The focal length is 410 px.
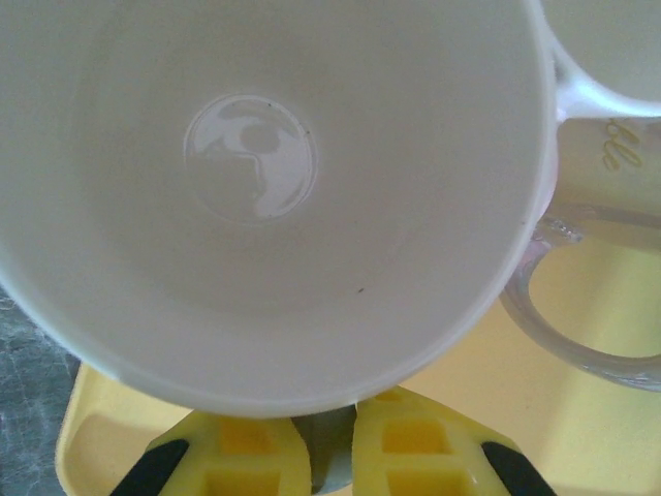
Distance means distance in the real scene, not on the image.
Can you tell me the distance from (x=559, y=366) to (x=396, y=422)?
7.79 inches

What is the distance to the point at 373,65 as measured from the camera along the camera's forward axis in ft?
0.310

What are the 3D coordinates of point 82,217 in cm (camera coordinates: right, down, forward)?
(-4.4, -0.5, 7.0)

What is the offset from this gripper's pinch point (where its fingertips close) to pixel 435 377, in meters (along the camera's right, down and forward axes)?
(0.051, 0.033, 0.112)

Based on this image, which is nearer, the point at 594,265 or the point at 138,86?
the point at 138,86

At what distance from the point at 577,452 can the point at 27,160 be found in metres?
0.305

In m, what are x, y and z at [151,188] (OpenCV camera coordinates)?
(-0.046, -0.014, 0.100)

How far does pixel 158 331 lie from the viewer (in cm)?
6.4

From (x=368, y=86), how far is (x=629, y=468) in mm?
310

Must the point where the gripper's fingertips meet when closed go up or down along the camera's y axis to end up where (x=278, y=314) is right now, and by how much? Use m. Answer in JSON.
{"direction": "up", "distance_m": 0.021}

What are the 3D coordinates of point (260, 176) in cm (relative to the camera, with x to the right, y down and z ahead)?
(-2.4, -2.2, 13.2)

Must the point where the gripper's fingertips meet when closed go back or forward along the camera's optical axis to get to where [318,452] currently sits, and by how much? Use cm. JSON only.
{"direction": "back", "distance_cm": 3.3}

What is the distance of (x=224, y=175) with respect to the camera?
13.0 centimetres

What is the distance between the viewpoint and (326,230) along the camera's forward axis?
0.111 meters

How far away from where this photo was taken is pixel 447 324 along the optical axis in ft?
0.209

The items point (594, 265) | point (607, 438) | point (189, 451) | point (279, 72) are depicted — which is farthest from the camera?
point (607, 438)

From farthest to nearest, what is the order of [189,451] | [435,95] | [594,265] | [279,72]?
[594,265] → [279,72] → [435,95] → [189,451]

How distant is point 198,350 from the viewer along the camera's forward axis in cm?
6.4

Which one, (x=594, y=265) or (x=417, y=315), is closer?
(x=417, y=315)

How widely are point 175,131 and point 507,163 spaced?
9.0 cm

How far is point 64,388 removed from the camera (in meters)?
0.162

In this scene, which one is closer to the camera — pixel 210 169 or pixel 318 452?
pixel 318 452

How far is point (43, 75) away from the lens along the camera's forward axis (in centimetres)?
6.4

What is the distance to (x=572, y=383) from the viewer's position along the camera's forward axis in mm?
232

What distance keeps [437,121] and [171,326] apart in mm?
66

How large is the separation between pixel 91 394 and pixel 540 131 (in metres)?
0.179

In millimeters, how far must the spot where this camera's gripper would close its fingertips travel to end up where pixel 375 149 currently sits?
62
